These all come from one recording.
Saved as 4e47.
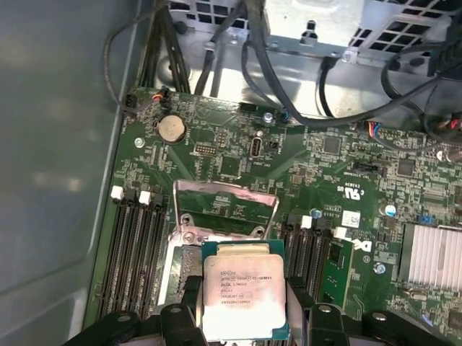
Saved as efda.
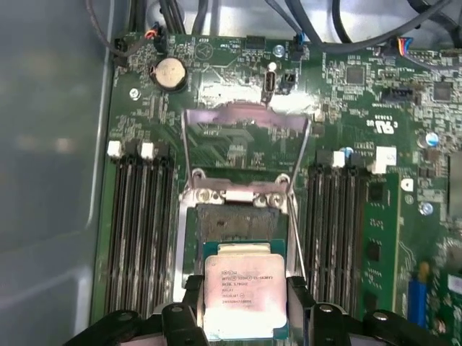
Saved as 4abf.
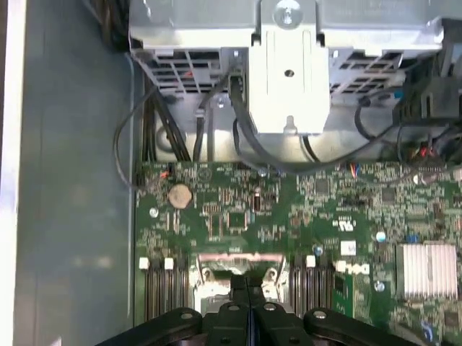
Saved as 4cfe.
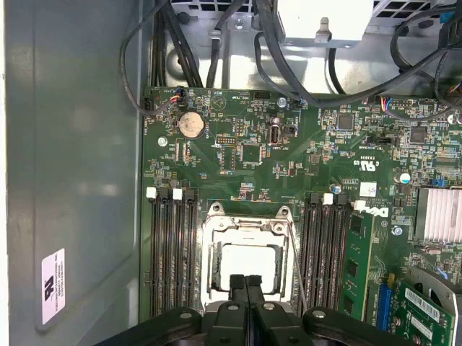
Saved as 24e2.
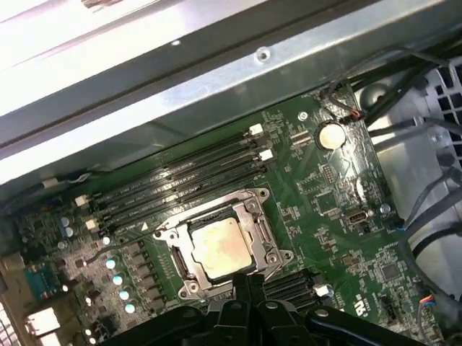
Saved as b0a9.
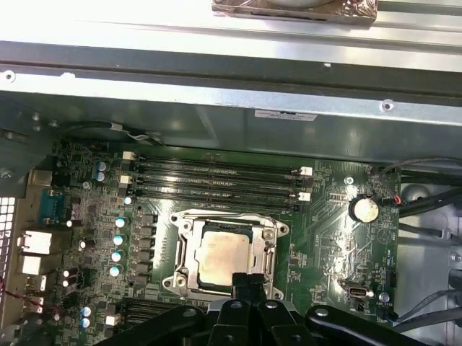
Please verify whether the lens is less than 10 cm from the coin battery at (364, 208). No
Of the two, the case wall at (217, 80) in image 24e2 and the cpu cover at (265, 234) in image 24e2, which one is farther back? The cpu cover
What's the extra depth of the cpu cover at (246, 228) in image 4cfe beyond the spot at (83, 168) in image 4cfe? Roughly 7.9 cm
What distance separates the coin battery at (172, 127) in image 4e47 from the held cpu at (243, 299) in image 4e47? Roughly 13.1 cm
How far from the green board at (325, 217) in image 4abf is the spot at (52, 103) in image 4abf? Roughly 21.3 cm
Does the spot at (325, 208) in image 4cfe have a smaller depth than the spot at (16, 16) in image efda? No
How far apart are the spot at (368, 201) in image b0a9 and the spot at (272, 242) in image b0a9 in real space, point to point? Roughly 8.6 cm
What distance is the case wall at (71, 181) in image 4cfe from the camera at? Roughly 14.1 cm
